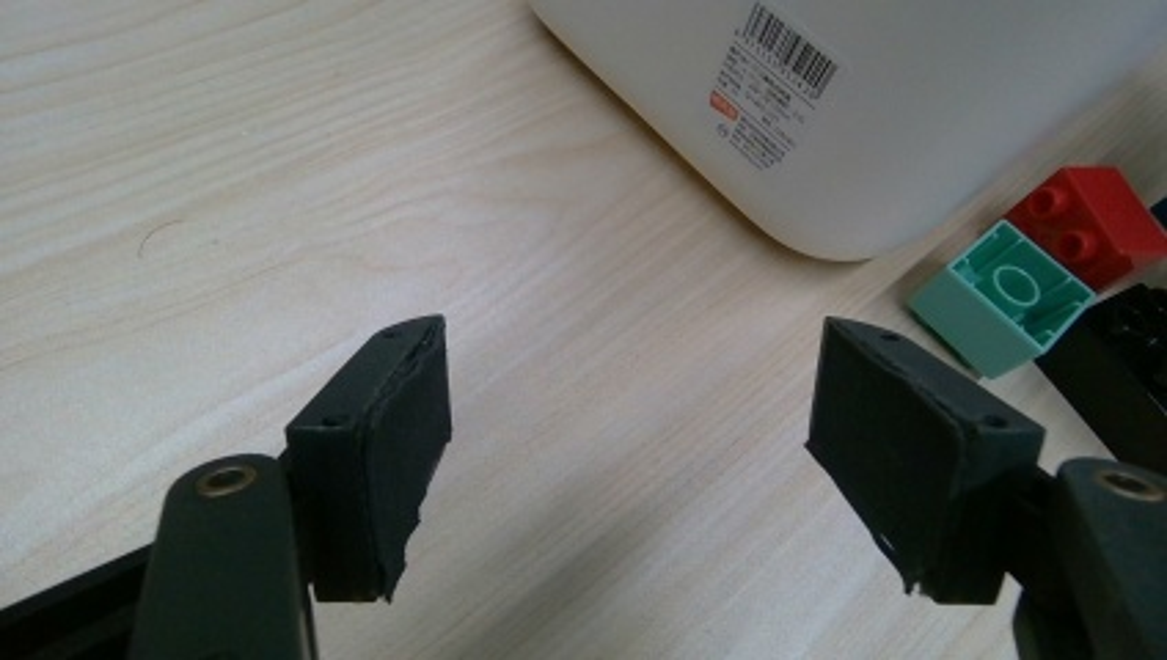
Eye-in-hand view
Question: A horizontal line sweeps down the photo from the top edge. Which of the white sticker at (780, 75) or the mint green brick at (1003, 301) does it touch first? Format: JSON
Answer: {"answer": "the white sticker"}

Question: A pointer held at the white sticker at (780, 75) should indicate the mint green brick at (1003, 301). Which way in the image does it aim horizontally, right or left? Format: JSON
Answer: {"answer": "right"}

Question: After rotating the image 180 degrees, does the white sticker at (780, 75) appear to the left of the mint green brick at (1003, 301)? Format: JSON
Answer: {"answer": "no"}

